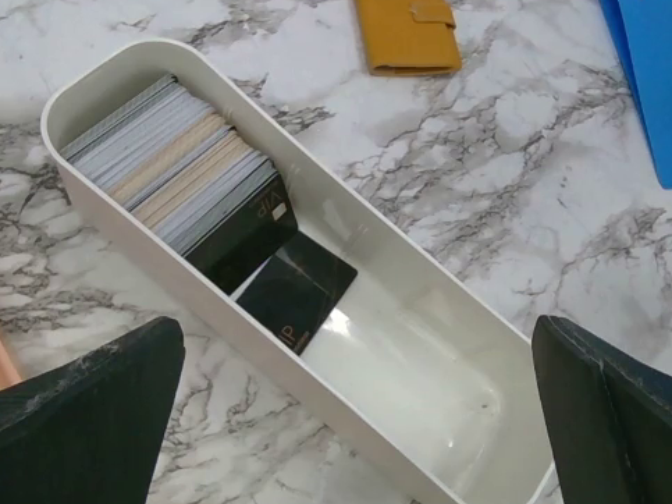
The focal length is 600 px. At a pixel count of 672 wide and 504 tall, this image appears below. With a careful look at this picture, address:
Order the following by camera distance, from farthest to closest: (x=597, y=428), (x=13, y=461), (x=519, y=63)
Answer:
(x=519, y=63), (x=597, y=428), (x=13, y=461)

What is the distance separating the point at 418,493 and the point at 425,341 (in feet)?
0.34

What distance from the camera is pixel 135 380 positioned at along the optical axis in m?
0.12

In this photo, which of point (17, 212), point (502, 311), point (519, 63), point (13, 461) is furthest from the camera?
point (519, 63)

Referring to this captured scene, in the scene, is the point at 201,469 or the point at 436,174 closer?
the point at 201,469

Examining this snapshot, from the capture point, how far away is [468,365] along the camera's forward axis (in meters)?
0.41

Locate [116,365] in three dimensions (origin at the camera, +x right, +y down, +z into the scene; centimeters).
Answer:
(-4.0, 2.1, 11.4)

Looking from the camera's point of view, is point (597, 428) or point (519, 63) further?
point (519, 63)

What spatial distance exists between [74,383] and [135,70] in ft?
0.98

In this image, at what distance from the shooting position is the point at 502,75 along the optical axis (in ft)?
1.70

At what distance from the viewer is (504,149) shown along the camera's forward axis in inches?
19.35

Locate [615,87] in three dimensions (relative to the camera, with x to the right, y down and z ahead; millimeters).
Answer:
(266, -157, 549)

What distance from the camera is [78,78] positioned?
0.34 meters

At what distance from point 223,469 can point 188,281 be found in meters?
0.12

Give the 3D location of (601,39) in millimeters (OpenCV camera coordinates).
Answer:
(260, -208, 566)

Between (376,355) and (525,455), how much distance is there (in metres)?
0.11

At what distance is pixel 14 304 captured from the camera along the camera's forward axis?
0.36 meters

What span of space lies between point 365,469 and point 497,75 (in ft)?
1.13

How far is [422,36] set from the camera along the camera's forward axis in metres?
0.49

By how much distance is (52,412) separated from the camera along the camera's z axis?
92 mm

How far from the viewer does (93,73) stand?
34.1 cm

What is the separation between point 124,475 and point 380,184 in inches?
13.96

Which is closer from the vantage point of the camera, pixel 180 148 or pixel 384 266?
pixel 180 148
